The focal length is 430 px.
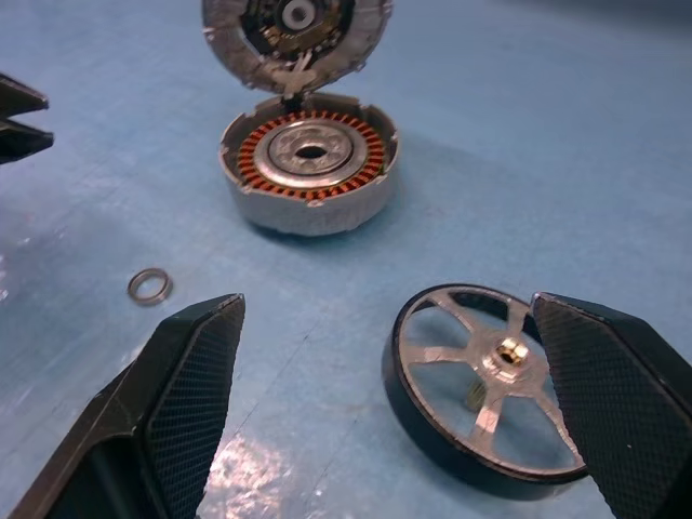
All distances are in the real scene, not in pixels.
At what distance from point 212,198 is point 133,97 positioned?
0.414 feet

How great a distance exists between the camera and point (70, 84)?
317 millimetres

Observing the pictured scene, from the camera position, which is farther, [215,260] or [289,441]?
[215,260]

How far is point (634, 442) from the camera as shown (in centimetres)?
6.8

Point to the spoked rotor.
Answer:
[481, 389]

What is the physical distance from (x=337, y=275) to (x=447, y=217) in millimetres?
72

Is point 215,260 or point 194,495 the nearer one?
point 194,495

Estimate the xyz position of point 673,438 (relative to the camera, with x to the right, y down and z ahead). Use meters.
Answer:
(0.048, 0.026, 0.062)

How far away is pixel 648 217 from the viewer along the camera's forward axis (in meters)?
0.238

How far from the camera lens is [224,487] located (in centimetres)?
15.9

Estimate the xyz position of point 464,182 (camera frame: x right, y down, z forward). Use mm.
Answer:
(73, -48, 258)

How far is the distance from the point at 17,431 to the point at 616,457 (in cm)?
20.4

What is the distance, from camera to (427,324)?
198 millimetres

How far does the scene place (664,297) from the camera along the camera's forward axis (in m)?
0.204

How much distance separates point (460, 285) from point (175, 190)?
0.170 m

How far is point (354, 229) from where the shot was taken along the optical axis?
0.234 meters

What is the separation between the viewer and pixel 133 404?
6.2cm

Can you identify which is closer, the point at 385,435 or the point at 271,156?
the point at 385,435
